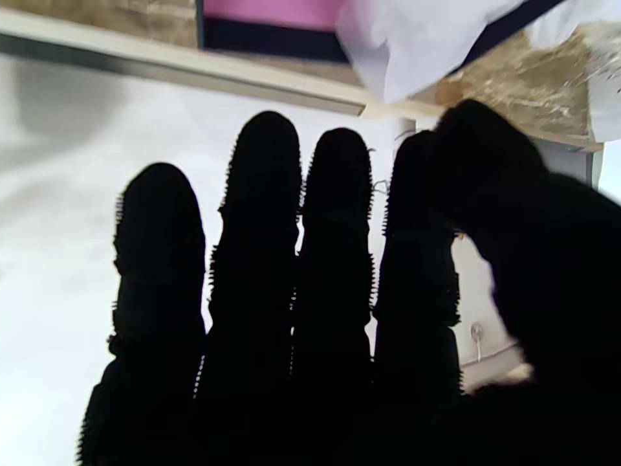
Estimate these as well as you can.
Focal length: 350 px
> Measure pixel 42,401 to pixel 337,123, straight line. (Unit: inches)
About 17 inches.
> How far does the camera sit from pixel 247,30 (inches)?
About 6 inches.
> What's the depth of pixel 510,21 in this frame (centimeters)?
About 14 centimeters.
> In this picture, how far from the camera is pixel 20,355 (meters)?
About 0.30 meters.
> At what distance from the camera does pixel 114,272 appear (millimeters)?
About 337 millimeters.
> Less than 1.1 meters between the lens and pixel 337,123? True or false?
True.
